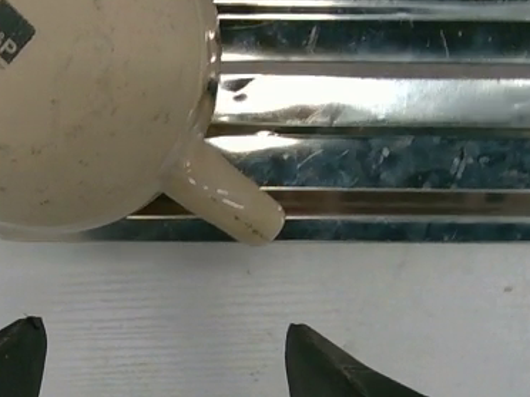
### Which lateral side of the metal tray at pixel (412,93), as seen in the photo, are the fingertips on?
left

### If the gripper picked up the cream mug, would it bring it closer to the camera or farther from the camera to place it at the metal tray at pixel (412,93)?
farther

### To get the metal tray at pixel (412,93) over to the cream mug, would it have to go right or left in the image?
left

